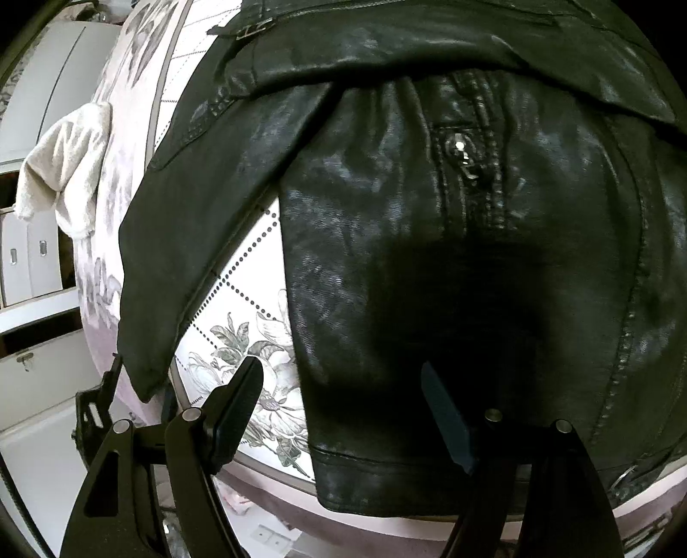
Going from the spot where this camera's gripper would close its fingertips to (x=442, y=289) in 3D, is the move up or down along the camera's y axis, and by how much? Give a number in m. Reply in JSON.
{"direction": "up", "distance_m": 0.038}

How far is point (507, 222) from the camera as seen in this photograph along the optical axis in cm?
10.3

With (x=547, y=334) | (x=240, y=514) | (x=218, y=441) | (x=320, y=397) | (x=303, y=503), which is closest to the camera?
(x=218, y=441)

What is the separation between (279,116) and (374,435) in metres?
0.19

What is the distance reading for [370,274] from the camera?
0.14 meters

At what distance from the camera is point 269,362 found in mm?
187

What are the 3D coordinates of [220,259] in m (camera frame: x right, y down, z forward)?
(-0.092, -0.027, 0.190)

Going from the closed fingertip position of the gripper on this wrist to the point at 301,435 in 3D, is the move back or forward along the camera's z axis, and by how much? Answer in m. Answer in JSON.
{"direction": "forward", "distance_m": 0.060}

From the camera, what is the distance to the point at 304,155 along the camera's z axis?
13.8 centimetres

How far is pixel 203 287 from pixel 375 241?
6.02 inches

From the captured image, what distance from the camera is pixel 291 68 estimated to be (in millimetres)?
101

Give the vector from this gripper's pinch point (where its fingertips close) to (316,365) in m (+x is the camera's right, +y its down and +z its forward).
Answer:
(-0.014, 0.004, 0.018)

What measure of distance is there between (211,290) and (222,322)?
0.092 feet

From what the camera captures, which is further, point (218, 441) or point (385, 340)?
point (385, 340)

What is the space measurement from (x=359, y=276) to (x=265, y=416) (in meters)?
0.15

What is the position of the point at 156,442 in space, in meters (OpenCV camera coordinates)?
(-0.060, 0.049, 0.062)

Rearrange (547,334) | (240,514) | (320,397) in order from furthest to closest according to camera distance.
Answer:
1. (240,514)
2. (320,397)
3. (547,334)

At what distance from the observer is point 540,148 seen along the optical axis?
82mm

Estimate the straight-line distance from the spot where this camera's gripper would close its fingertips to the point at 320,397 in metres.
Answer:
0.03

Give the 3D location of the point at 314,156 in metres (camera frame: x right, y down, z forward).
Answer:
(-0.014, -0.077, 0.136)

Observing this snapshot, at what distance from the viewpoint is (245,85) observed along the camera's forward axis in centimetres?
10.8

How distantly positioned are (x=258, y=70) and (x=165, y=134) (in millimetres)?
154

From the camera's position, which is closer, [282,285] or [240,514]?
[282,285]

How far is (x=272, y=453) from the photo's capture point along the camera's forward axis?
0.688 feet

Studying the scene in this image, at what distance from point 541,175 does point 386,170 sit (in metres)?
0.08

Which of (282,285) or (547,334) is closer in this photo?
(547,334)

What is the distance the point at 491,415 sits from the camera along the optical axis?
7.1cm
